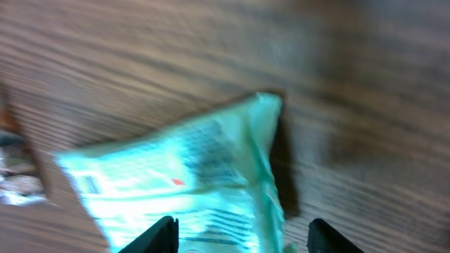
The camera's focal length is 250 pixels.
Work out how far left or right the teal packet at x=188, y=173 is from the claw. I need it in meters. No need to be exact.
Left by 0.03 meters.
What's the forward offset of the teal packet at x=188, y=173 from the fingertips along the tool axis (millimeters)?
About 28 millimeters.
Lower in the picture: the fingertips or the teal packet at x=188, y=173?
The fingertips.
